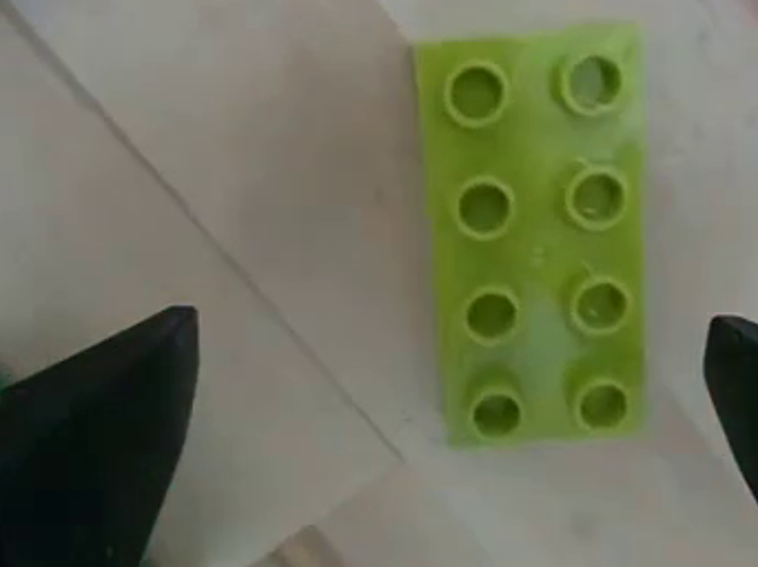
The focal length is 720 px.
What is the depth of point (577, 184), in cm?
10.3
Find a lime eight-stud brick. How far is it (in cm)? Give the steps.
Location: (533, 231)
Endpoints: (525, 33), (559, 440)
Apparent size = sqrt((559 - 525)**2 + (440 - 33)**2) = 408 px
True size ~ 6.2 cm
Depth = focal length * true size / apparent size = 720 * 6.2 / 408 = 10.9 cm
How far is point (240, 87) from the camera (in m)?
0.112
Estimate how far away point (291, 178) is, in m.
0.115
